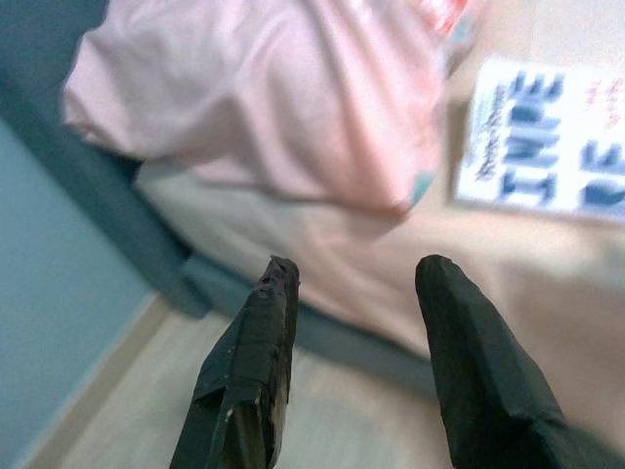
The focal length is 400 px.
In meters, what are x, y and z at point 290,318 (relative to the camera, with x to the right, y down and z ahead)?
(-0.005, 0.019, 0.089)

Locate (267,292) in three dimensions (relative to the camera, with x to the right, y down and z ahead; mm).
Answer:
(-10, 13, 86)

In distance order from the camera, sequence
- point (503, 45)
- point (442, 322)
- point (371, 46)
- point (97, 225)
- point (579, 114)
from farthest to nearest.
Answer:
point (97, 225)
point (503, 45)
point (579, 114)
point (371, 46)
point (442, 322)

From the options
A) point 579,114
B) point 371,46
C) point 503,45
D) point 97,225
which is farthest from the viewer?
point 97,225

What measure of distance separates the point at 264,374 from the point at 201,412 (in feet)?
0.037

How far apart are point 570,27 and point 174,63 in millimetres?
410

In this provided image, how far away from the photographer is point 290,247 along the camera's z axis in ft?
1.285

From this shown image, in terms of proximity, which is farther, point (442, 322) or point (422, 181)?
point (422, 181)

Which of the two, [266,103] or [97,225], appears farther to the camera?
[97,225]

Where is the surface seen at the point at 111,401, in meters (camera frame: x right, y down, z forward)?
(-0.362, 0.299, 0.705)

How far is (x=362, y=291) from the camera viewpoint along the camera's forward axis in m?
0.385

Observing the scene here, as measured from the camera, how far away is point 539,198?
0.999 ft

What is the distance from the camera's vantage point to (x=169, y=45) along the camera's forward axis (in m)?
0.329

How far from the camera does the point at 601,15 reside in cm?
43.2

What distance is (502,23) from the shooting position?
44.7cm

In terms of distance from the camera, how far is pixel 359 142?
0.936ft

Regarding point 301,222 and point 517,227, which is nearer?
point 517,227

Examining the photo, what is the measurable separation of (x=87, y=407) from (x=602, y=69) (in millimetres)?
828

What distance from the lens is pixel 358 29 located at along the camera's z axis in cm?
27.7

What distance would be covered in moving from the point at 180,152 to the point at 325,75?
0.583 ft

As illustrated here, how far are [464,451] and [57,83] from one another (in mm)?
442

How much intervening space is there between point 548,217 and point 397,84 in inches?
5.92

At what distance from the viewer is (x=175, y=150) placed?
1.264 ft
